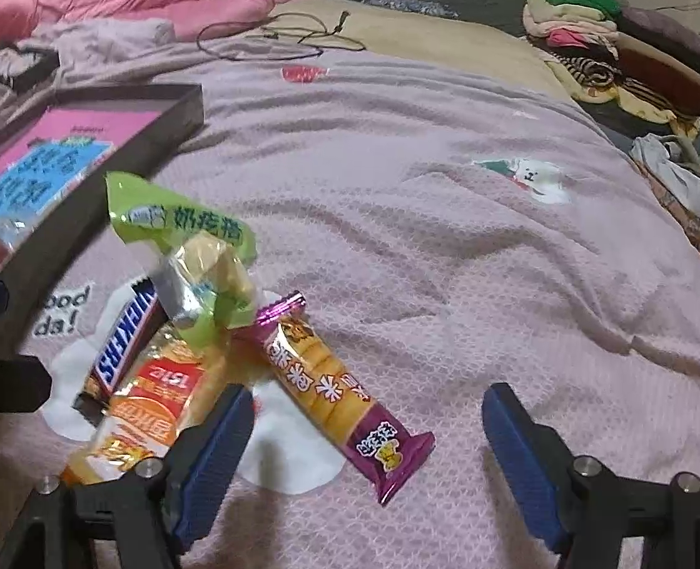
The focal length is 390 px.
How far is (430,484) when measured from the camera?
12.5cm

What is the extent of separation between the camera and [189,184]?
0.805 feet

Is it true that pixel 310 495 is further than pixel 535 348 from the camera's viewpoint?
No

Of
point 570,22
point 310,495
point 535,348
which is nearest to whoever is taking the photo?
point 310,495

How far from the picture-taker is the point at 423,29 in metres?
0.944

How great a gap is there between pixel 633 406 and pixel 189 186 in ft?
0.987

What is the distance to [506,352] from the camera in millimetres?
164

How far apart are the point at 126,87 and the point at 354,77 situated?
269mm

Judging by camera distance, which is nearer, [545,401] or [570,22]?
[545,401]

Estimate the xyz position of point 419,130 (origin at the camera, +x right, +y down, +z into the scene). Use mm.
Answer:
(62, -140, 326)

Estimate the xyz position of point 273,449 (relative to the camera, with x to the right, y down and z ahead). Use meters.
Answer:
(-0.029, 0.061, 0.132)

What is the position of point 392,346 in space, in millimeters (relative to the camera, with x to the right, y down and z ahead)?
(18, 26, 162)

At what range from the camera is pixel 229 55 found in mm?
485

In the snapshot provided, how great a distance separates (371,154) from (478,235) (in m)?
0.120

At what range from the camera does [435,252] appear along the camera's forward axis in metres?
0.202

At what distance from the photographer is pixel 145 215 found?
0.146m

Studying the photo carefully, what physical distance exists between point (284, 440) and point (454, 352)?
8.2cm

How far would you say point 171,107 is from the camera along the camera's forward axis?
10.40 inches

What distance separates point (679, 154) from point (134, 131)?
5.218 feet

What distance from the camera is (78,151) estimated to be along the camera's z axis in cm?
26.7

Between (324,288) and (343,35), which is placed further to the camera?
(343,35)

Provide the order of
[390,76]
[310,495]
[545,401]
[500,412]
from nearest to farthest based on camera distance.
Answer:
[500,412] → [310,495] → [545,401] → [390,76]
